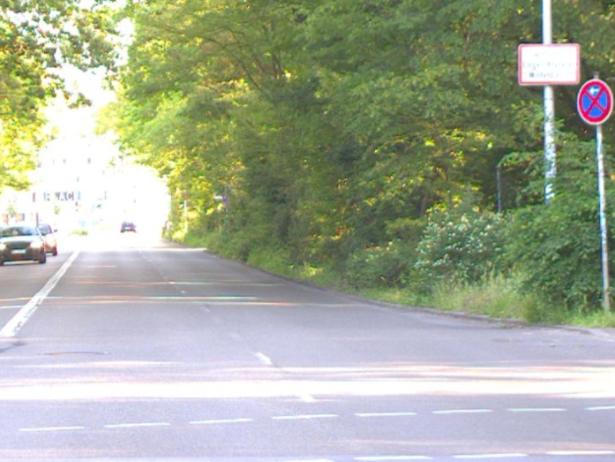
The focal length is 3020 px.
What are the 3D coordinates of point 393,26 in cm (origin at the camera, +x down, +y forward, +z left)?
(-378, 5660, -159)

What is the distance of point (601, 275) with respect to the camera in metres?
41.5

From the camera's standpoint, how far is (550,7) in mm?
56684

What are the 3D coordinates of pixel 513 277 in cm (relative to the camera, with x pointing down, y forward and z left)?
(77, 5038, -340)

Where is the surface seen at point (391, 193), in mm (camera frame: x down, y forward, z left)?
(-785, 63007, -1734)

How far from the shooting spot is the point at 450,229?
58.4 meters

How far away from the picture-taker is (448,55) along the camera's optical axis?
185 feet

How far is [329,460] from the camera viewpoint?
19139 mm

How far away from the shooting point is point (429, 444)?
2062cm

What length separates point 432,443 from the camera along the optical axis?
20.8 metres

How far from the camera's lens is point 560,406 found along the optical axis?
24497 millimetres

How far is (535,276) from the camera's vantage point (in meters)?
45.3
